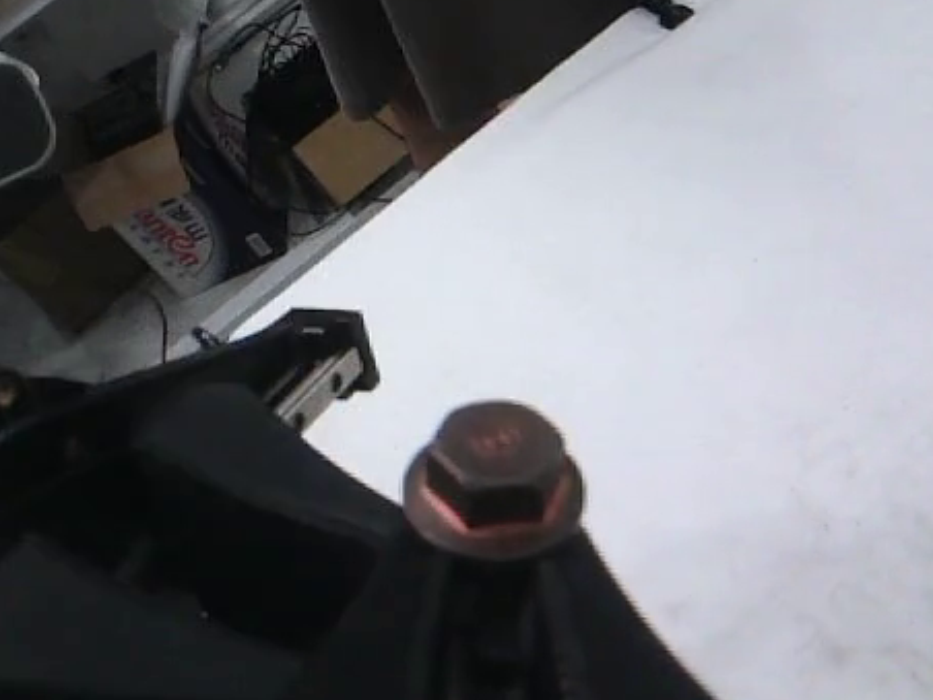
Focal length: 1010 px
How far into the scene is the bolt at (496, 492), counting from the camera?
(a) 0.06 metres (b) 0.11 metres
(b) 0.11 metres

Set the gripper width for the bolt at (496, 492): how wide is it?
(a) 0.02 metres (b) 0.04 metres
(a) 0.02 metres

